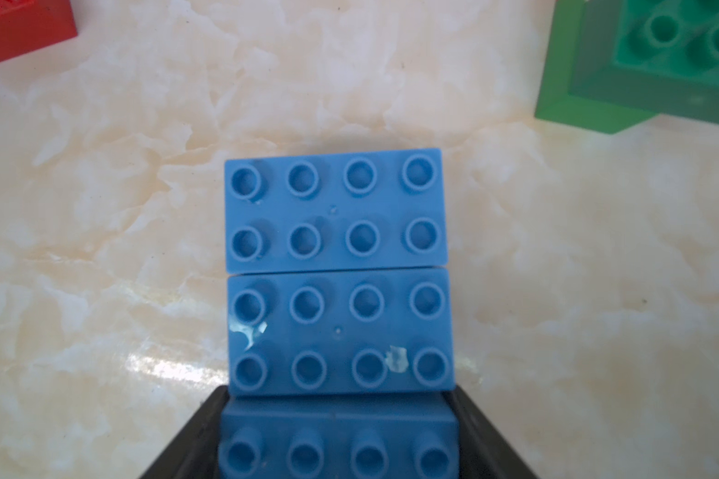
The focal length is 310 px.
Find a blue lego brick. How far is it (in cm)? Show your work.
Pixel: (339, 211)
Endpoints: (226, 218), (443, 206)
Span in the image = sqrt((443 - 226)^2 + (218 - 206)^2) = 217 px
Physical span ≈ 5.9 cm
Depth = focal length * physical span / span in the image = 310 * 5.9 / 217 = 8.4 cm
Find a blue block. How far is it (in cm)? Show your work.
Pixel: (354, 330)
Endpoints: (229, 336), (451, 328)
Span in the image = sqrt((451 - 229)^2 + (336 - 328)^2) = 222 px
Physical span ≈ 5.9 cm
Depth = focal length * physical span / span in the image = 310 * 5.9 / 222 = 8.2 cm
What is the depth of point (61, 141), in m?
0.134
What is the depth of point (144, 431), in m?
0.125
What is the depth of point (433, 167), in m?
0.082
